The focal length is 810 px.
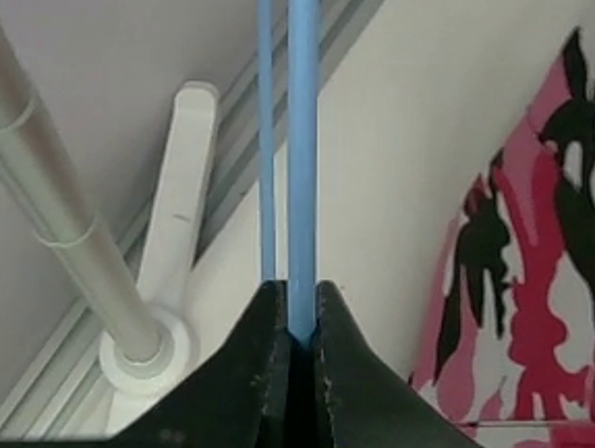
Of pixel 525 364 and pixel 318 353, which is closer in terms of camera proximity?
pixel 318 353

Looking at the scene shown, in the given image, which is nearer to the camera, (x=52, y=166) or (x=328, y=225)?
(x=52, y=166)

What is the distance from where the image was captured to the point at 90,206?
282mm

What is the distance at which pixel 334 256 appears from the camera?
0.533 m

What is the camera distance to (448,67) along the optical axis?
1.888 ft

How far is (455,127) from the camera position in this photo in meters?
0.558

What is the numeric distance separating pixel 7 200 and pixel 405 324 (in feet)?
0.818

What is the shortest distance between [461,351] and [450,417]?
0.117 ft

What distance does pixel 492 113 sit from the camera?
56.0 cm

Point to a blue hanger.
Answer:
(307, 13)

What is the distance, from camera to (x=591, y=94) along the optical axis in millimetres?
340

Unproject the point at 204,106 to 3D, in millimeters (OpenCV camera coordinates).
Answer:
(-65, -81, 558)

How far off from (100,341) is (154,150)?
14.3cm

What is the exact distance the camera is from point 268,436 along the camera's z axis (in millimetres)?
83

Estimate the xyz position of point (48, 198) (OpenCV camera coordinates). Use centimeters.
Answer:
(-7.6, -0.8, 24.6)

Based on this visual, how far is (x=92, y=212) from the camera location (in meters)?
0.282

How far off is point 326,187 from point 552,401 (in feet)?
0.772
